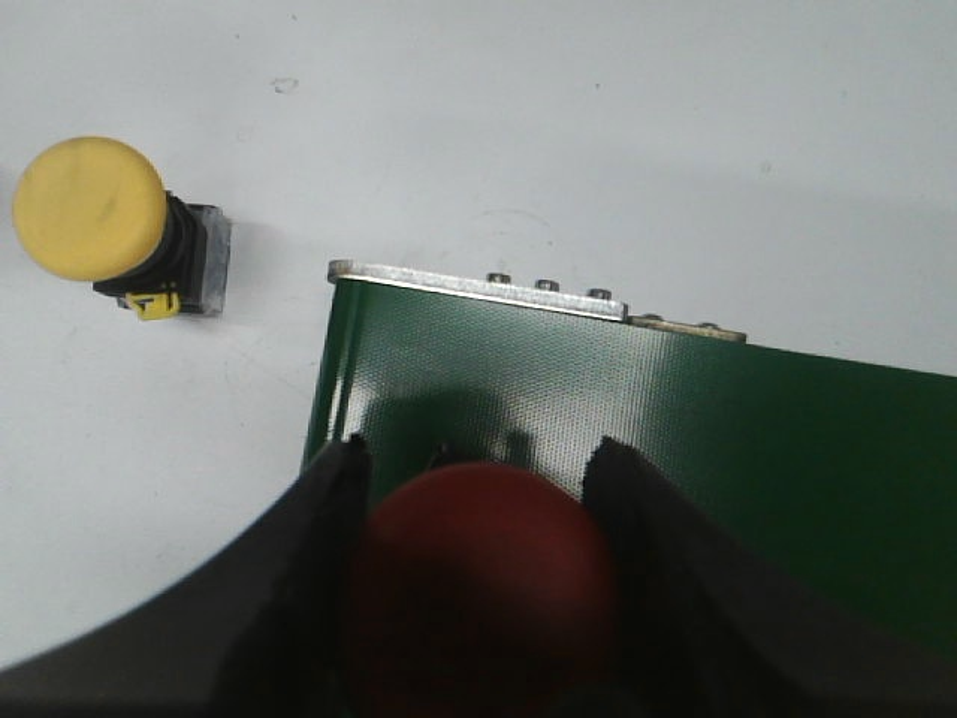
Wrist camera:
From the image, the width of the yellow-capped push button at column 91, row 198 is estimated at 0.04 m.
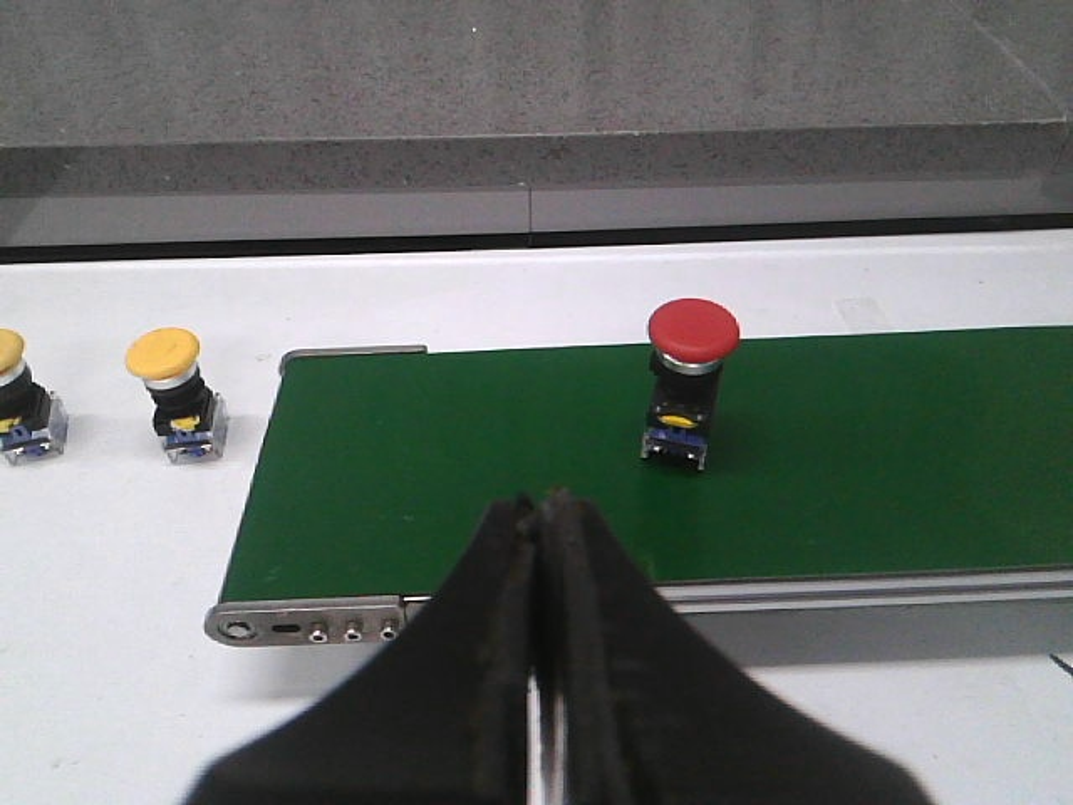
From the image, the width of the red-capped push button at column 694, row 331 is estimated at 0.04 m.
